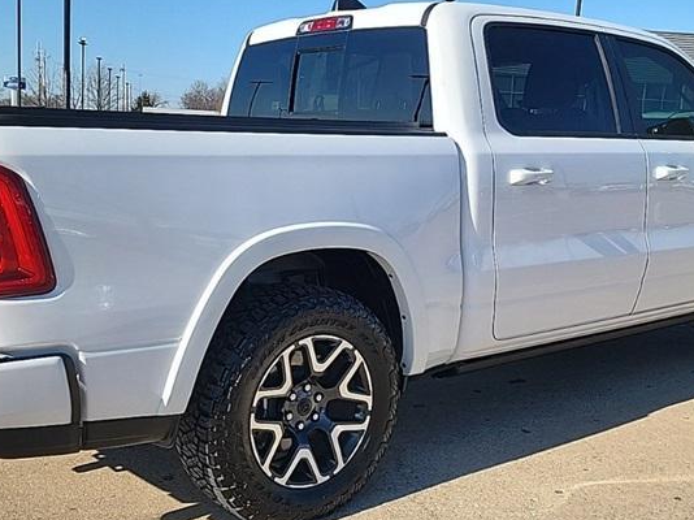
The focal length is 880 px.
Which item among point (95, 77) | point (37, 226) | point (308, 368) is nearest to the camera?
point (37, 226)

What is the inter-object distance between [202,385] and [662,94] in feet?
9.51

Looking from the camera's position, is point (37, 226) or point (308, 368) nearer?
point (37, 226)

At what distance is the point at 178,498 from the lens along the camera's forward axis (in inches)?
134

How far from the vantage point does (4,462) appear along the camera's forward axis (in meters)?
3.76

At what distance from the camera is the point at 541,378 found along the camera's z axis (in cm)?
506

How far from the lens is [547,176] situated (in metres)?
3.66

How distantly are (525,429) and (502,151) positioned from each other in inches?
56.4

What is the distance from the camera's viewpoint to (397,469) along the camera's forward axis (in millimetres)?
3706

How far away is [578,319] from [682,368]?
1708 mm

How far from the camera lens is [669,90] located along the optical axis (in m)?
4.54

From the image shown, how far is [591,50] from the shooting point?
13.7 feet

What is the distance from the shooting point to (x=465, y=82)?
3.54 metres

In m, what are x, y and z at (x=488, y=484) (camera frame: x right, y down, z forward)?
(0.57, 0.90, 3.58)

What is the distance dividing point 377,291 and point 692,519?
144 cm

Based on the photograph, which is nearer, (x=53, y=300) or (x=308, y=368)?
(x=53, y=300)

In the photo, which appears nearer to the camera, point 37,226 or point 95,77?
point 37,226

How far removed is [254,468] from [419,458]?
107 cm

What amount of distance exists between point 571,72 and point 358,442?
6.56 feet

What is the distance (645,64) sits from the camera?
4.46m

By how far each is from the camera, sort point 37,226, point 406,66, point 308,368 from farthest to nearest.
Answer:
point 406,66, point 308,368, point 37,226

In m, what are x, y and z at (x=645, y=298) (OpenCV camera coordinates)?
(1.45, 0.19, 4.31)

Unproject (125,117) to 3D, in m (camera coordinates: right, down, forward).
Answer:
(-0.67, -0.43, 2.67)
